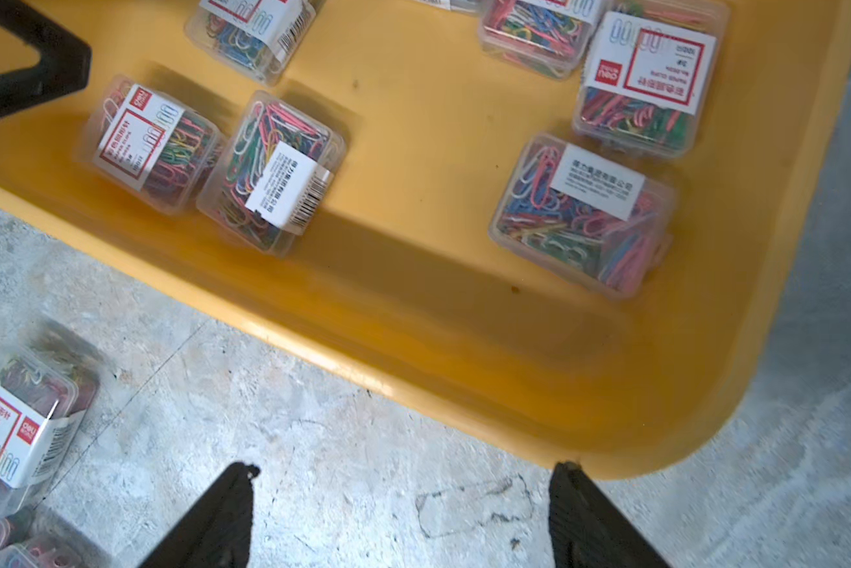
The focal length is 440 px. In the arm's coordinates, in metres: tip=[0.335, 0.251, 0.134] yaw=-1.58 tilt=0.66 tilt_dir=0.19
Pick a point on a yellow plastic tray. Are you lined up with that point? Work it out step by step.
Yellow plastic tray: at (567, 373)
Where the gripper would land if it went straight down: (433, 398)
Offset right in the picture ≈ 0.064 m
Offset up in the picture ≈ 0.013 m
Picture right, in the arm's axes = (cos(yaw), sin(yaw)) = (cos(-1.58), sin(-1.58)) = (-0.009, -1.000)
Picture up, in the arm's axes = (-sin(yaw), cos(yaw)) = (1.000, -0.009)
Move = offset right * picture right + offset up * picture up = 0.064 * (-0.009, -1.000) + 0.013 * (1.000, -0.009) = (0.012, -0.064) m
Goal = tip + move = (0.335, 0.251) + (0.012, -0.064) = (0.347, 0.187) m
Length of the move = sqrt(0.012^2 + (-0.064)^2) = 0.065 m
Lined up (within 0.02 m)? 0.065 >= 0.02, so no
